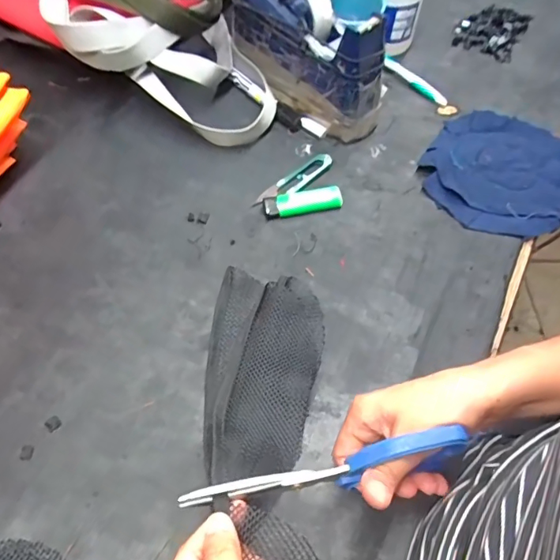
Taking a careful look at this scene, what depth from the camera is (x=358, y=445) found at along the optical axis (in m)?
0.32

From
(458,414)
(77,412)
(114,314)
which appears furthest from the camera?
(114,314)

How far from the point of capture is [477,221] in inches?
19.40

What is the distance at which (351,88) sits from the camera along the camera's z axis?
1.647 feet

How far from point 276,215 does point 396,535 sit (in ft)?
1.01

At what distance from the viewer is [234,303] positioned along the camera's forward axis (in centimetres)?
43.7

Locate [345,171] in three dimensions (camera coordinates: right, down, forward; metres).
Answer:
(0.072, -0.119, 0.531)

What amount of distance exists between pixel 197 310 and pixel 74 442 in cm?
14.7

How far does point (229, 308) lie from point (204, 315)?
0.078ft

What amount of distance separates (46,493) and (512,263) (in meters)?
0.46

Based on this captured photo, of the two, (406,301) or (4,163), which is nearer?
(406,301)

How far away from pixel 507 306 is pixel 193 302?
0.29 metres

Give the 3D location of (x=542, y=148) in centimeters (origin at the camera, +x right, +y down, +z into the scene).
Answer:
(29.9, -14.9, 55.2)

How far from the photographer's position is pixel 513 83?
24.10 inches

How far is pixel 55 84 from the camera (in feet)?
1.95

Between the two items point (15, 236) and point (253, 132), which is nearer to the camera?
point (15, 236)

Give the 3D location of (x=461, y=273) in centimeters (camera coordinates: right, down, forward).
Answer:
(17.7, -0.5, 46.3)

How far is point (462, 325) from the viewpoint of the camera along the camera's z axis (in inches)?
16.92

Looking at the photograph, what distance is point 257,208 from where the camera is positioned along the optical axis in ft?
1.64

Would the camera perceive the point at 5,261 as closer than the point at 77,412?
No

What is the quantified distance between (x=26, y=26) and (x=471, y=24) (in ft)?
1.84

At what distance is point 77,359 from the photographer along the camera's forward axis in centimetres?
40.6

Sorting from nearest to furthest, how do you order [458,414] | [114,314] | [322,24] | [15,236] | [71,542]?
[458,414] < [71,542] < [114,314] < [15,236] < [322,24]
